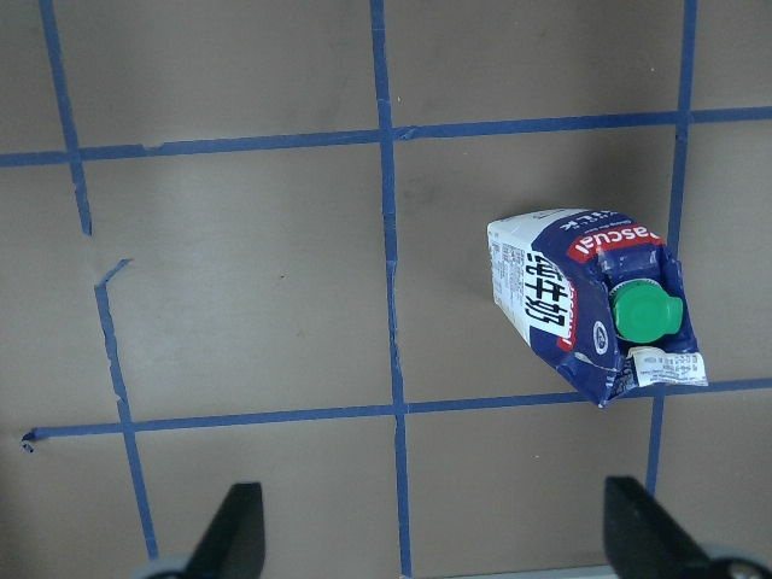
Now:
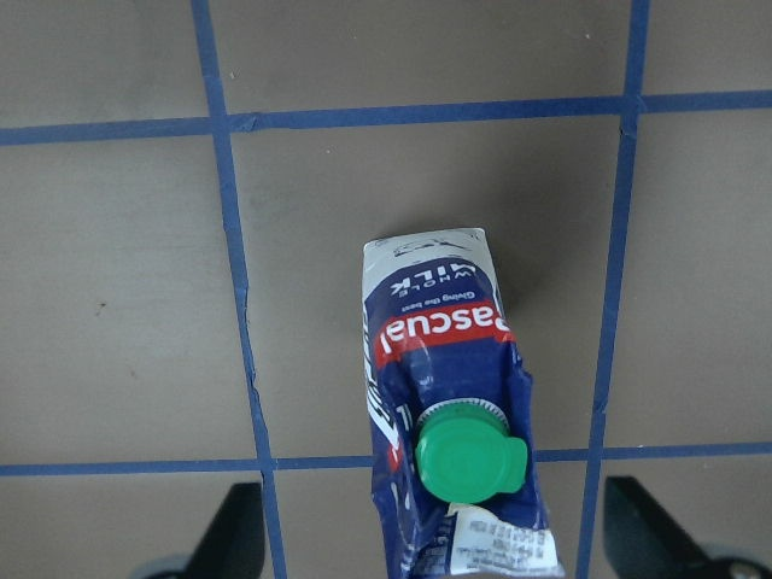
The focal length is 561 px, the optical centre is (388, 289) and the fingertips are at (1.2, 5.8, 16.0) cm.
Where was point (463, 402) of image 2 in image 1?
[638, 280]
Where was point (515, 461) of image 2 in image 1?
[676, 311]
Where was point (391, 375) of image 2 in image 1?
[591, 267]
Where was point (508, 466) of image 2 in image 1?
[671, 315]
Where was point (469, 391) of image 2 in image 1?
[641, 274]
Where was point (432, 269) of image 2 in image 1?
[587, 214]
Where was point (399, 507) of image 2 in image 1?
[592, 358]
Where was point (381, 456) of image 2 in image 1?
[551, 348]
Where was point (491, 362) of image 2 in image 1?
[652, 256]
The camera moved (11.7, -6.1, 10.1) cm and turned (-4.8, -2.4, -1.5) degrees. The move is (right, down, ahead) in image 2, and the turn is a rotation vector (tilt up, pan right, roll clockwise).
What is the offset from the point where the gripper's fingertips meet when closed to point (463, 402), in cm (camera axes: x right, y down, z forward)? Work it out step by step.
Match in image 1: (638, 280)
Lens distortion: small
Without the rotation = (638, 280) rotated by (4.8, 2.4, 1.5) degrees = (669, 239)
Disparity in x = 669 − 463 = 206 px
Pixels from centre = 669 − 388 = 281 px
Depth = (focal length × move right − pixels from centre × move ahead) ÷ disparity = (561 × 11.7 − 281 × 10.1) ÷ 206 = (6563.7 − 2838.1) ÷ 206 = 3725.6 ÷ 206 = 18.1 cm
Right of the camera = (x − centre x) × depth ÷ focal length = (463 − 388) × 18.1 ÷ 561 = 2.4 cm
Down from the camera = (y − centre y) × depth ÷ focal length = (402 − 289) × 18.1 ÷ 561 = 3.6 cm
From the fingertips = (right, down, depth) − fingertips = (2.4, 3.6, 18.1) − (1.2, 5.8, 16.0) = (1.2, -2.2, 2.1) cm
If I closed now, would that point be between the fingertips? no
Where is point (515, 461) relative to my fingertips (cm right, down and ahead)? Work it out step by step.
Match in image 1: (676, 311)
Lens distortion: small
Without the rotation = (676, 311) rotated by (4.8, 2.4, 1.5) degrees = (706, 272)
Disparity in x = 706 − 515 = 191 px
Pixels from centre = 706 − 388 = 318 px
Depth = (focal length × move right − pixels from centre × move ahead) ÷ disparity = (561 × 11.7 − 318 × 10.1) ÷ 191 = (6563.7 − 3211.8) ÷ 191 = 3351.9 ÷ 191 = 17.5 cm
Right of the camera = (x − centre x) × depth ÷ focal length = (515 − 388) × 17.5 ÷ 561 = 4.0 cm
Down from the camera = (y − centre y) × depth ÷ focal length = (461 − 289) × 17.5 ÷ 561 = 5.4 cm
From the fingertips = (right, down, depth) − fingertips = (4.0, 5.4, 17.5) − (1.2, 5.8, 16.0) = (2.8, -0.4, 1.5) cm
If I closed now, would that point be between the fingertips? no
